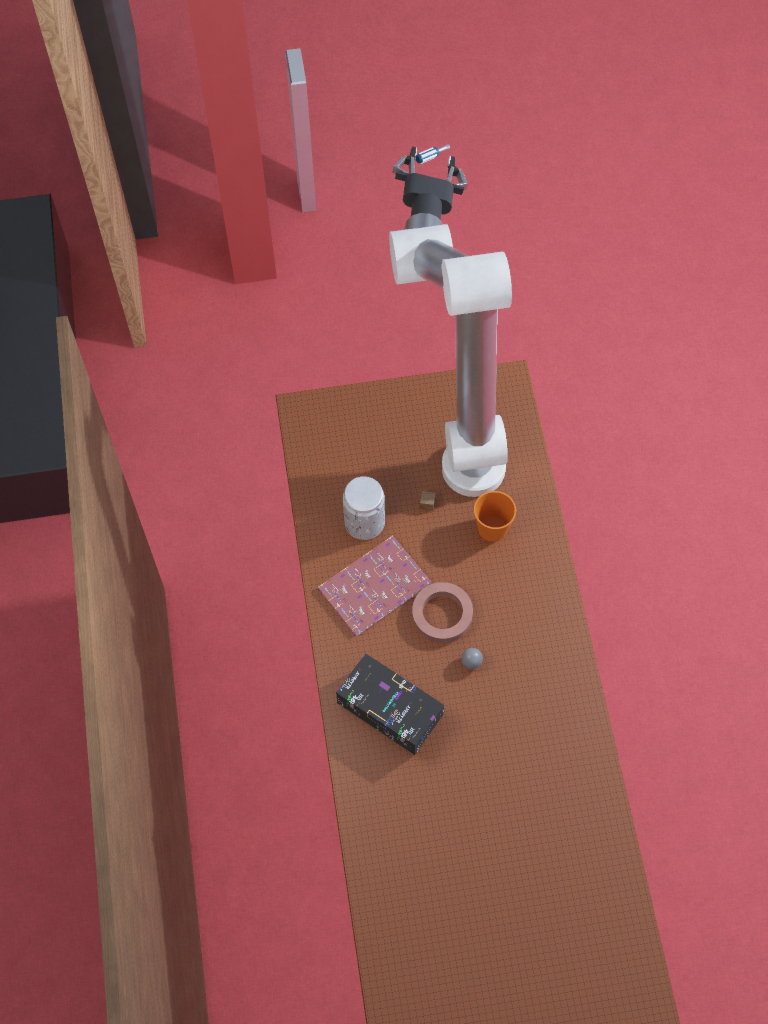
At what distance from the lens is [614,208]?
4.374m

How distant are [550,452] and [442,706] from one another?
146.0 centimetres

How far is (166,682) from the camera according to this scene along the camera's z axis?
355.7 cm

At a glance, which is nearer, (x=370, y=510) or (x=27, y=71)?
(x=370, y=510)

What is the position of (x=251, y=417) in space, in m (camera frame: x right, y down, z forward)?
(-0.360, -0.257, 4.080)

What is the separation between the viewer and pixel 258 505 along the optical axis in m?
3.964

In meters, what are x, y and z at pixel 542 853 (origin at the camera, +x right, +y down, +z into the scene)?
(0.279, 0.601, 2.645)

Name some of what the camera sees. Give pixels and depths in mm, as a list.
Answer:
- box [390, 704]: 2704 mm
- cup [494, 514]: 2924 mm

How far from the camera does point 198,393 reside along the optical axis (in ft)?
13.498

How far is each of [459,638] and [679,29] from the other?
2.653 metres

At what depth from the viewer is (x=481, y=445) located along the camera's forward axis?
111.49 inches

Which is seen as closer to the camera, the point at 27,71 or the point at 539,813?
the point at 539,813

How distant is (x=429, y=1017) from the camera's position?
2.527 m

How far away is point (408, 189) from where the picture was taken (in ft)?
9.186

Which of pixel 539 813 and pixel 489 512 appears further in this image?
pixel 489 512

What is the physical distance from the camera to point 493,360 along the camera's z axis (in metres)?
2.681

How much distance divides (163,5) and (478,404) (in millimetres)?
2577

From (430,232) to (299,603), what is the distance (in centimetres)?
139.8
